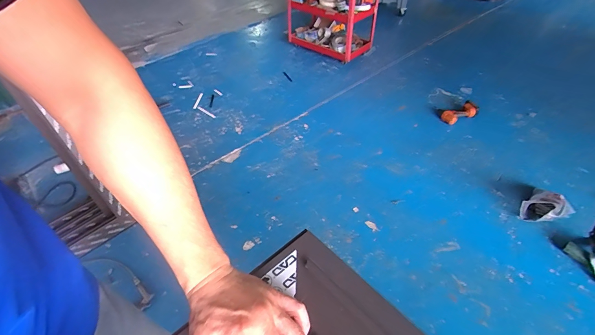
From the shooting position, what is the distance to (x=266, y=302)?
340 mm

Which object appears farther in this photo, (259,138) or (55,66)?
(259,138)

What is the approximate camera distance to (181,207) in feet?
1.128

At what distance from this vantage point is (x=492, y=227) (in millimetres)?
1528

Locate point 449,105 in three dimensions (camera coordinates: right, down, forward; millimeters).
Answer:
(1076, -437, 2218)

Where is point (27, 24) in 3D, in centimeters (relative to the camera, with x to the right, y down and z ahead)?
(-19.8, -10.4, 22.9)

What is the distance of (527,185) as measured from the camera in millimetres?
1676

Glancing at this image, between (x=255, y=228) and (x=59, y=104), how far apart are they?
132.8cm

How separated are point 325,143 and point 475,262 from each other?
105.9 centimetres

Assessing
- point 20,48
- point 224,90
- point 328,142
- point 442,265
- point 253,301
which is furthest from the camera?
point 224,90

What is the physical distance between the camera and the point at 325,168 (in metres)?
1.838

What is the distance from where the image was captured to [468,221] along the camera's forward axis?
1.561 meters

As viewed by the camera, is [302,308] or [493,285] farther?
[493,285]

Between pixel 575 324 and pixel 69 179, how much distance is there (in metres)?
2.510

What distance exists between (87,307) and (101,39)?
13.39 inches

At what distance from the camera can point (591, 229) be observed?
4.761 feet

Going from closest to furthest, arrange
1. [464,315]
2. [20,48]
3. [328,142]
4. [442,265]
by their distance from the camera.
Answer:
[20,48], [464,315], [442,265], [328,142]

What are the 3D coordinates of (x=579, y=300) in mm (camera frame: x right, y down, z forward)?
(1121, 528, 1240)

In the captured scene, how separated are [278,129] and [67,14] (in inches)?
73.27

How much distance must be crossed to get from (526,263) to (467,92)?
147.3cm

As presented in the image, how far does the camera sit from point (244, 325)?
0.307m

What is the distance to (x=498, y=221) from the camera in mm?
1542

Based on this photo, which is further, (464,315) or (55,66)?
(464,315)
